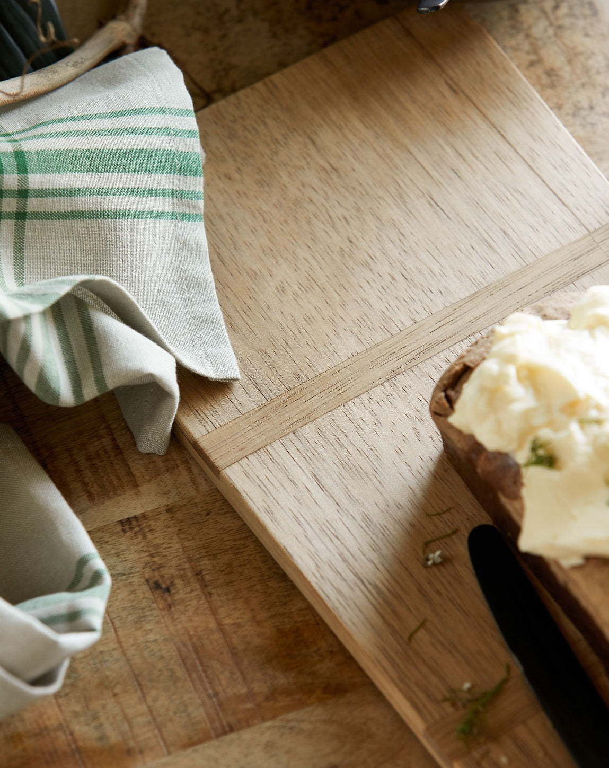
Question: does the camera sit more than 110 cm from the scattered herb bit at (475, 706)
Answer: No

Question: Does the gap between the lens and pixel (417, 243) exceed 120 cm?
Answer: No

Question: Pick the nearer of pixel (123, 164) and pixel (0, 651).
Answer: Pixel (0, 651)

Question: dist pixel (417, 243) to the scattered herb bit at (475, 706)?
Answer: 21.4 cm

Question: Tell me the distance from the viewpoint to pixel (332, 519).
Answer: 48.2 cm

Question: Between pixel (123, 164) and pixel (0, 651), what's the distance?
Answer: 21.3 cm

